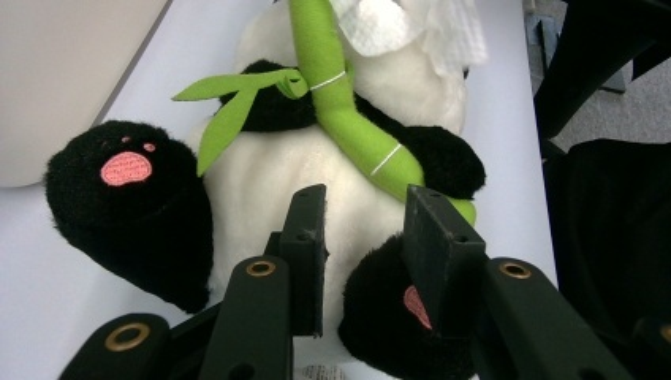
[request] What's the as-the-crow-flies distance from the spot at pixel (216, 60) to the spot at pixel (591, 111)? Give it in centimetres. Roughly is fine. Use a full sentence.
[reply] From the spot at pixel (216, 60) to the spot at pixel (591, 111) it is 136 cm.
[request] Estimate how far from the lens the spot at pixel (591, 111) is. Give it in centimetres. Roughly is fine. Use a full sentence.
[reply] The camera's distance to the spot at pixel (591, 111) comes out to 119 cm.
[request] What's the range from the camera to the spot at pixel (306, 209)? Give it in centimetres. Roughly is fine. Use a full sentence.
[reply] Relative to the camera, the spot at pixel (306, 209) sits at a depth of 8 cm.
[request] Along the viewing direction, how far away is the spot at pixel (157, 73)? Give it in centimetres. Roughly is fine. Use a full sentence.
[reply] Relative to the camera, the spot at pixel (157, 73) sits at a depth of 27 cm.
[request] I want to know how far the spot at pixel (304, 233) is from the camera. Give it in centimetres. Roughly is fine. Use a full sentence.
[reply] Relative to the camera, the spot at pixel (304, 233) sits at a depth of 7 cm.
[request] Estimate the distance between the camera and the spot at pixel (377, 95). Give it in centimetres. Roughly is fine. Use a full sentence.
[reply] Relative to the camera, the spot at pixel (377, 95) sits at a depth of 15 cm.
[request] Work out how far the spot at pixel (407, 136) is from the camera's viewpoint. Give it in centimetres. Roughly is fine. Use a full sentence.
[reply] The spot at pixel (407, 136) has a depth from the camera of 15 cm.
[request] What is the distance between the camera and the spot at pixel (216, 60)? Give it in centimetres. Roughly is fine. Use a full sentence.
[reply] From where the picture was taken, the spot at pixel (216, 60) is about 28 cm away.
